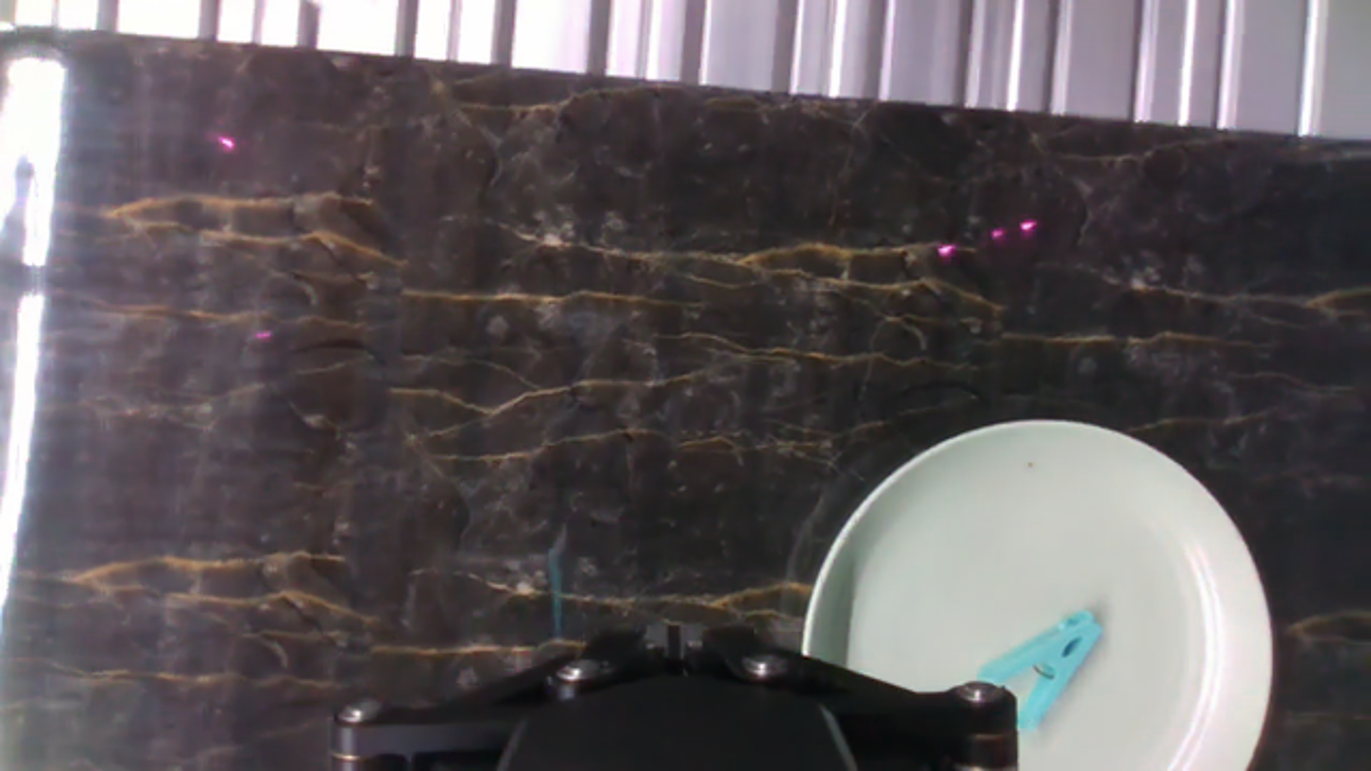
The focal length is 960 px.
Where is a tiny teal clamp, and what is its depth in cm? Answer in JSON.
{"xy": [1055, 654], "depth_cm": 40.6}
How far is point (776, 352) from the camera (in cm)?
41.0
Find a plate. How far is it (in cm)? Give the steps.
Location: (1040, 523)
Edge pixels: (873, 493), (1267, 706)
Span in pixels = √((1267 - 873)² + (706 - 493)²) = 448 px
Physical span ≈ 19.0 cm
Distance = focal length × physical span / span in pixels = 960 × 19.0 / 448 = 40.7 cm
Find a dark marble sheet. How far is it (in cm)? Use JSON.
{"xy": [483, 320], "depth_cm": 39.9}
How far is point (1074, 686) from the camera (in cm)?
41.7
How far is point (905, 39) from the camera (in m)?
0.42
